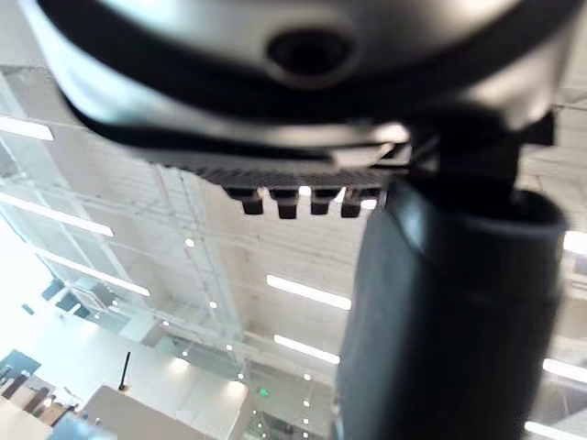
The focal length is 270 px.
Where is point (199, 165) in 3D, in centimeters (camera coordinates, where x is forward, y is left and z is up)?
(6.4, 2.5, 1.7)

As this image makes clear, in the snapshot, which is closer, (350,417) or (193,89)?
(193,89)

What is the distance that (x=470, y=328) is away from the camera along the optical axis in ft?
0.16

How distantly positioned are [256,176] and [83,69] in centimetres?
3.7

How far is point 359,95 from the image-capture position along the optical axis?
0.05 metres

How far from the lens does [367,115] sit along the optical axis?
4.9 cm

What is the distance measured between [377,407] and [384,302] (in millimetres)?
26

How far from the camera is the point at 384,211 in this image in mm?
61

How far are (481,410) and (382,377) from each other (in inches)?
0.75

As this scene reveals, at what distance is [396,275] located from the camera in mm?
55

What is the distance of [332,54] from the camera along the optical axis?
0.05 m

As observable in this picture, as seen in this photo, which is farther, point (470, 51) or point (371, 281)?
point (371, 281)

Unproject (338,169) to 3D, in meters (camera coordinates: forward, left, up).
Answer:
(0.062, -0.008, 0.016)

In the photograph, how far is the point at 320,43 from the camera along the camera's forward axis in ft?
0.14

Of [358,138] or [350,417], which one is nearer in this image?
[358,138]

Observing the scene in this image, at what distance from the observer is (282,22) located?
1.66 inches

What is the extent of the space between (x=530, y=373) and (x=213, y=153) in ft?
0.25

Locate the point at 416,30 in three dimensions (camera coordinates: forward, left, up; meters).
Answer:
(0.043, -0.018, 0.033)

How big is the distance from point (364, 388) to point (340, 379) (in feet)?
0.05

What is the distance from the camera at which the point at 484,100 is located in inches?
1.85

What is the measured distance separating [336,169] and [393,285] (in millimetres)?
29
